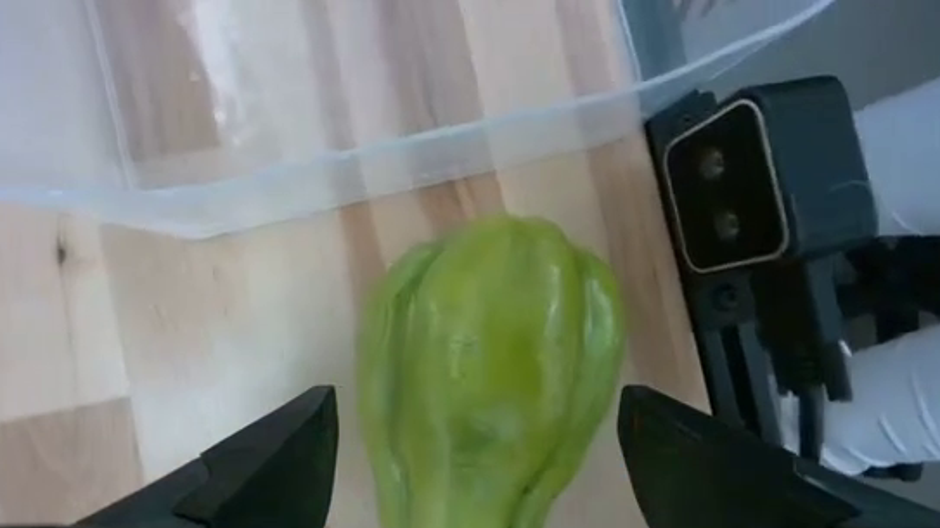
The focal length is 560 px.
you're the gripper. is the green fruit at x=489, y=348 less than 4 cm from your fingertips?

yes

